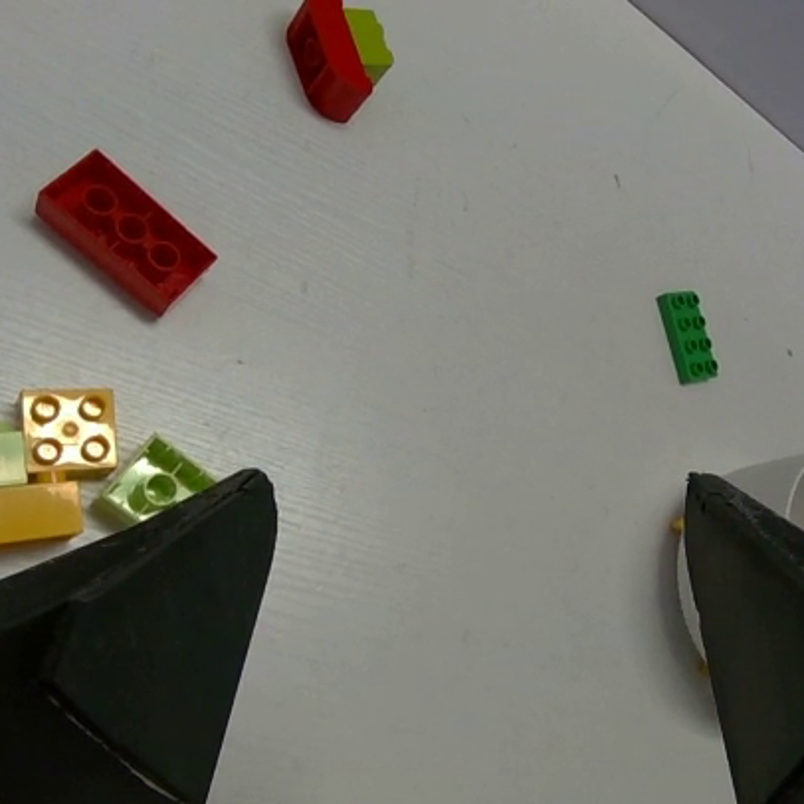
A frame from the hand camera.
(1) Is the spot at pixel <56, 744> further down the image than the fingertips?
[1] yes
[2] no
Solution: 1
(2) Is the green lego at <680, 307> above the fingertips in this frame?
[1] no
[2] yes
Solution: 2
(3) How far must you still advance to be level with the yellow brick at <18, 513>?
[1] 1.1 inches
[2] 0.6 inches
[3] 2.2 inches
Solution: 3
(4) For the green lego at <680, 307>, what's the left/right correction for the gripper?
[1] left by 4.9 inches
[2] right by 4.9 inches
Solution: 2
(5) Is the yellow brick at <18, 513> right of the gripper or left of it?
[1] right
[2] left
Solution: 2
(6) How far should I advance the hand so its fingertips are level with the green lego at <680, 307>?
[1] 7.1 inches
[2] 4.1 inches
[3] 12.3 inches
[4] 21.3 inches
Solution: 3
